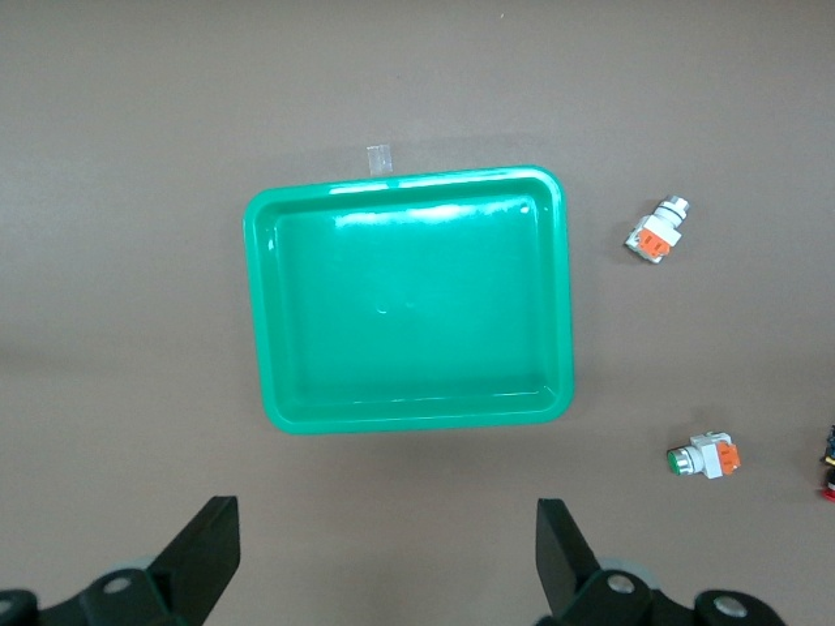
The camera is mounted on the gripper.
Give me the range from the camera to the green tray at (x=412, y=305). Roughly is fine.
22 inches

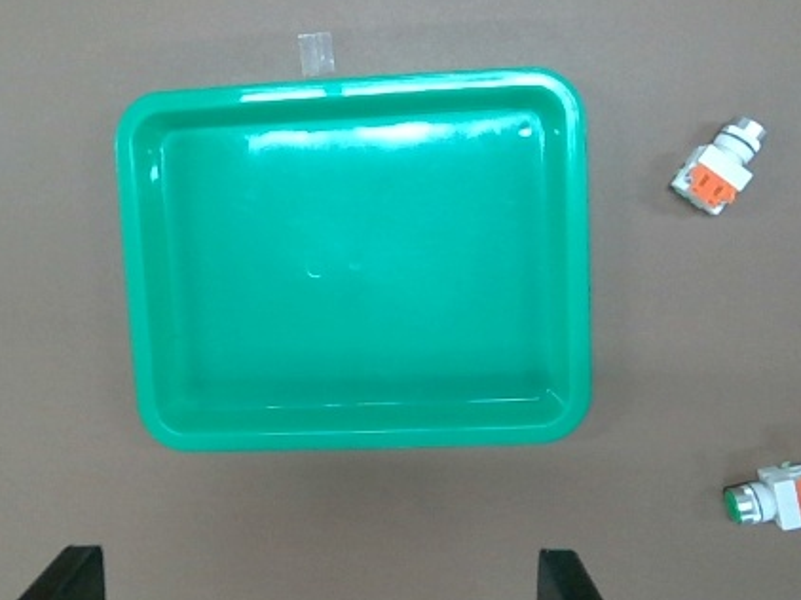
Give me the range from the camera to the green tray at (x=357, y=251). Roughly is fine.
22 inches

